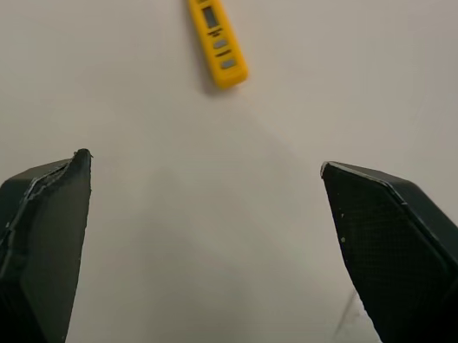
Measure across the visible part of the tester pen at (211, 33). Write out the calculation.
True span ≈ 1.8 cm
Edges: (199, 39), (230, 26)
Span in pixels = sqrt((230 - 199)^2 + (39 - 26)^2) = 34 px
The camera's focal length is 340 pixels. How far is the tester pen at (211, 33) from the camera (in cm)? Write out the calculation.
Distance = focal length * true span / span in pixels = 340 * 1.8 / 34 = 18.0 cm
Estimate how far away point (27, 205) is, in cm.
6.2
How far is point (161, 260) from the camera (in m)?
0.14
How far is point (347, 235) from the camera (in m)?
0.09
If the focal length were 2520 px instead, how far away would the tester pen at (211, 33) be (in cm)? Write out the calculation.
Distance = focal length * true span / span in pixels = 2520 * 1.8 / 34 = 133.4 cm
